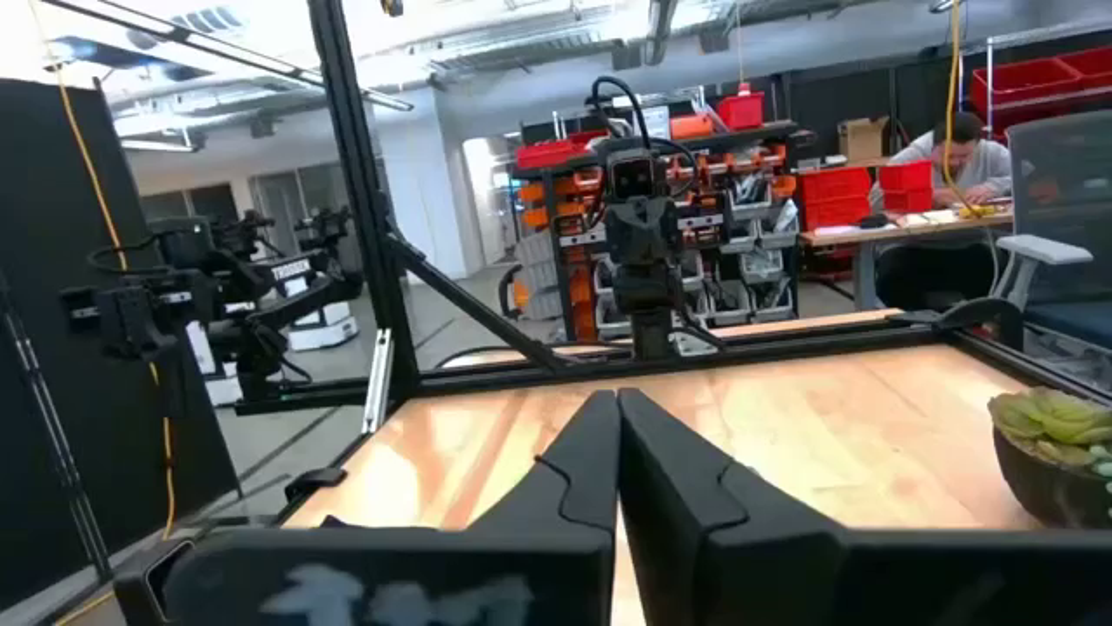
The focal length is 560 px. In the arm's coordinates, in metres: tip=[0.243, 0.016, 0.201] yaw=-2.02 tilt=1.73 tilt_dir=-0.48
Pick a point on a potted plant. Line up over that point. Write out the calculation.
Potted plant: pixel (1052, 433)
Spot straight below the gripper: below the picture
Offset right in the picture: about 0.273 m
Offset up in the picture: about 0.216 m
Picture right, in the arm's axes = (cos(yaw), sin(yaw)) = (cos(-2.02), sin(-2.02)) = (-0.434, -0.901)
Picture up, in the arm's axes = (-sin(yaw), cos(yaw)) = (0.901, -0.434)
Move = offset right * picture right + offset up * picture up = 0.273 * (-0.434, -0.901) + 0.216 * (0.901, -0.434) = (0.076, -0.340) m
Target = tip + move = (0.243, 0.016) + (0.076, -0.340) = (0.319, -0.324) m
Distance to move = sqrt(0.076^2 + (-0.340)^2) = 0.348 m
Lined up to begin with (within 0.02 m)? 0.348 >= 0.02, so no
